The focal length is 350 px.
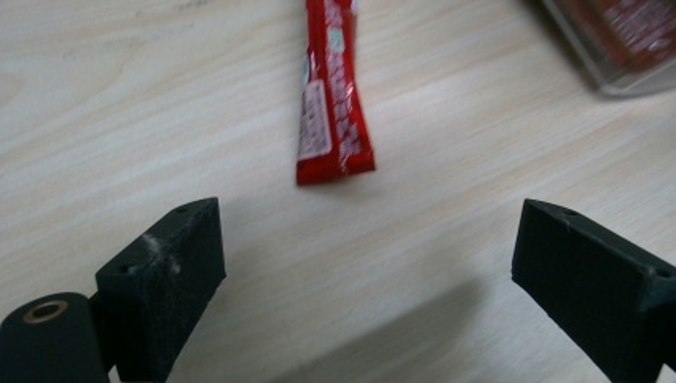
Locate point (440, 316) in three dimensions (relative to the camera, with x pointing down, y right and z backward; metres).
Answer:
(0.038, 0.031, -0.105)

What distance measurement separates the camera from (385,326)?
0.103m

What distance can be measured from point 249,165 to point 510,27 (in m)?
0.127

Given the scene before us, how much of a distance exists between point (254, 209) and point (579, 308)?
9.1cm

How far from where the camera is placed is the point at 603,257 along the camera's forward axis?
0.066 metres

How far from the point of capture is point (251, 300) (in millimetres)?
104

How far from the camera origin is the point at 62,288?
0.102m

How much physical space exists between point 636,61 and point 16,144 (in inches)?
8.58

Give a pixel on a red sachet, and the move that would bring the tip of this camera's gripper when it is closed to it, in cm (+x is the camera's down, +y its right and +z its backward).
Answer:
[330, 96], offset (-3.9, -1.2, -0.3)

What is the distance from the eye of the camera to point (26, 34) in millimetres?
133

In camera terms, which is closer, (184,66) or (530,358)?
(530,358)

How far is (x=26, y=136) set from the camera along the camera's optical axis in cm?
11.8

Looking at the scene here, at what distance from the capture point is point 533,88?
0.139m

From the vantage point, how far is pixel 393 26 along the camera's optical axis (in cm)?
14.6

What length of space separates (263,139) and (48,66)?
0.285 ft

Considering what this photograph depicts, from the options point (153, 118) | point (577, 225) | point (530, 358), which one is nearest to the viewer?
point (577, 225)

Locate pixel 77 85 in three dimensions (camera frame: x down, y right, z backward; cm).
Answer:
(-3.9, -9.6, -12.6)

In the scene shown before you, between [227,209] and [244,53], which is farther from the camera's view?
[244,53]
